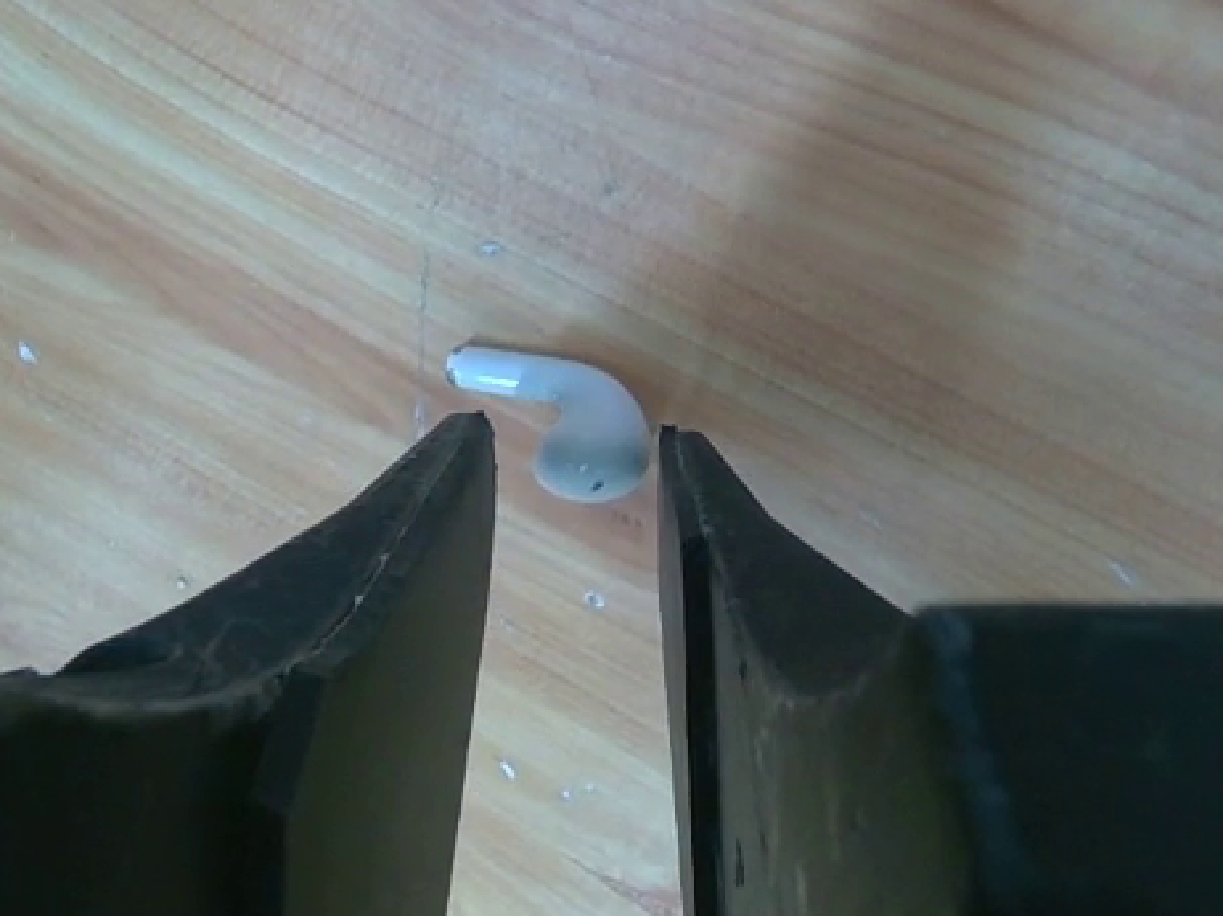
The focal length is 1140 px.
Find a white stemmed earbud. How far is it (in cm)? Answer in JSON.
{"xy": [591, 459], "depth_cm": 16.2}
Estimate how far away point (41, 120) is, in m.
0.172
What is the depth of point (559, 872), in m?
0.196
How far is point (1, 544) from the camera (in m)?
0.208
